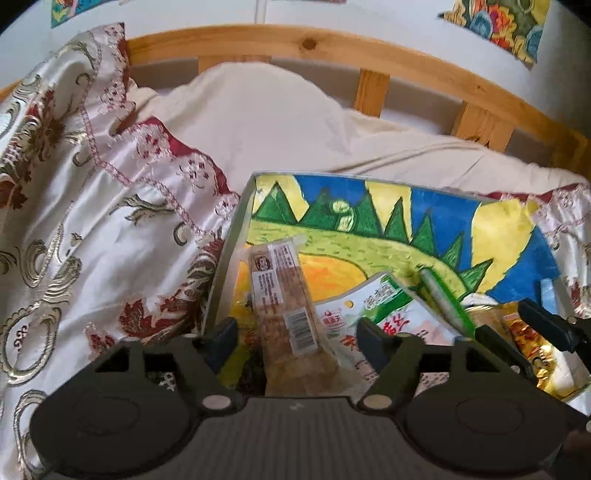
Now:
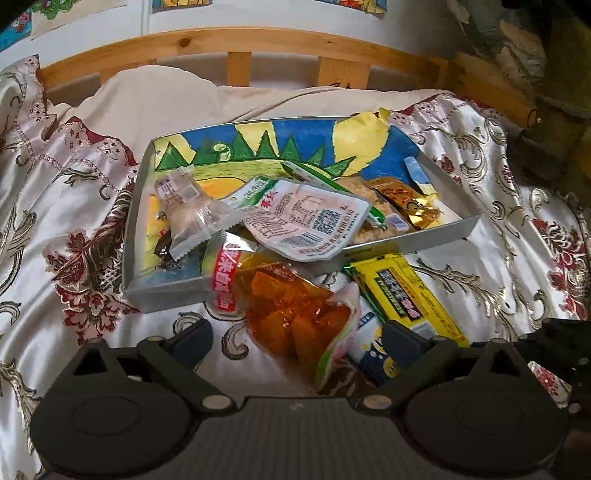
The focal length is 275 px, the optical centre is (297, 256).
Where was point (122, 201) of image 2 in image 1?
[200, 272]
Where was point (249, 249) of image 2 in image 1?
hidden
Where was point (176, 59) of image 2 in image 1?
[297, 62]
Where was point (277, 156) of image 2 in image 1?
[409, 240]
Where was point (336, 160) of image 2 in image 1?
[473, 261]
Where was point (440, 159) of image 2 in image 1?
[571, 284]
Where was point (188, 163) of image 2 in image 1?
[297, 220]
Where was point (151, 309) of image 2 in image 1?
hidden
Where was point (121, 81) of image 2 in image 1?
[223, 76]
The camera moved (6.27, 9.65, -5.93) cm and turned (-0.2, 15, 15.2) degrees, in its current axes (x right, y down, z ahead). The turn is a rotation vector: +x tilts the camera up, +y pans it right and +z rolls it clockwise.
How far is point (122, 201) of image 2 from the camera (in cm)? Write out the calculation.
In image 1: (200, 272)
Lens distortion: too large to triangulate
Depth ≈ 23.9 cm
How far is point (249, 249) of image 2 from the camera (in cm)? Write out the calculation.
In image 1: hidden, so can't triangulate
Depth ≈ 17.4 cm
